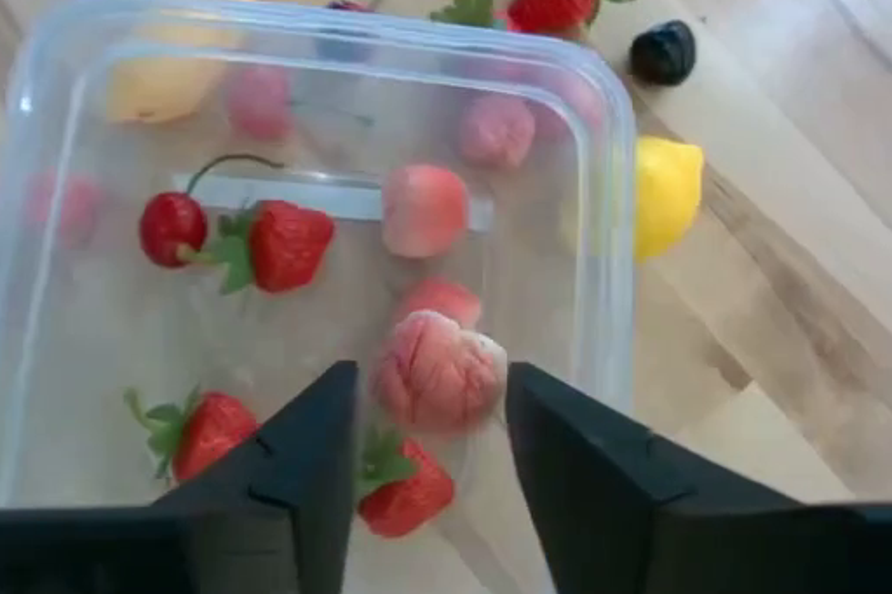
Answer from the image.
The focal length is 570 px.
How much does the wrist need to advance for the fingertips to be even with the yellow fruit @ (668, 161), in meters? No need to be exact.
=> 0.10 m more.
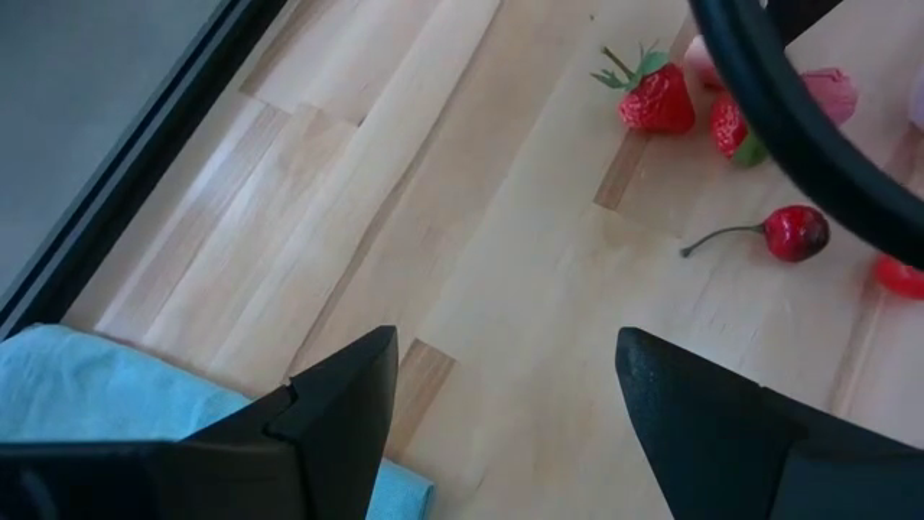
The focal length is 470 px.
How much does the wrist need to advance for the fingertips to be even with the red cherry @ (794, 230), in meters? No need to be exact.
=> 0.08 m more.
